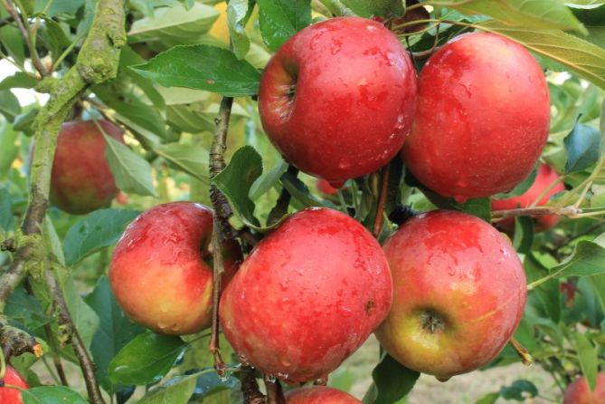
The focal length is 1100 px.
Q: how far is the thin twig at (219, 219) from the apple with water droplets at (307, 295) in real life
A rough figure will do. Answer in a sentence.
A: It comes to 70 mm.
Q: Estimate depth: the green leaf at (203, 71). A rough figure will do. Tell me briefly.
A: 533 mm from the camera.
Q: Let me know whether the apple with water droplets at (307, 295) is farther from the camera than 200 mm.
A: yep
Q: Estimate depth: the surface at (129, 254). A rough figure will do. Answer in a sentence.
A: That's 535 mm.
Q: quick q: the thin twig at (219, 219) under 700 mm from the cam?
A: yep
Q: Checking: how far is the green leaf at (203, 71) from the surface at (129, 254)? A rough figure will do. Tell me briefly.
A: Roughly 96 mm.
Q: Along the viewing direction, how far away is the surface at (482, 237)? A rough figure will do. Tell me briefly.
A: Roughly 533 mm from the viewpoint.
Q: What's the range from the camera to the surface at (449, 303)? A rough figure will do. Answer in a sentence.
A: The camera is 523 mm from the surface at (449, 303).
